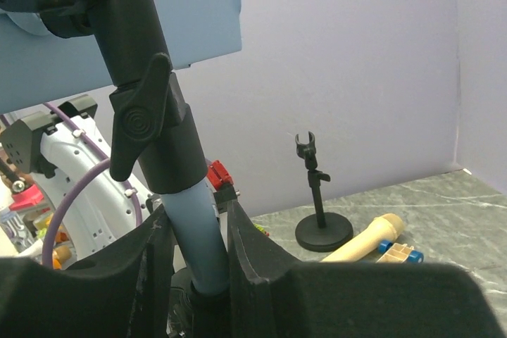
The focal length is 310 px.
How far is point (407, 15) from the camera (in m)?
0.614
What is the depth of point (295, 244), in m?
0.637
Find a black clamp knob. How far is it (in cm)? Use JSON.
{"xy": [139, 101], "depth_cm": 9.5}
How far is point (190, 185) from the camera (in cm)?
11.4
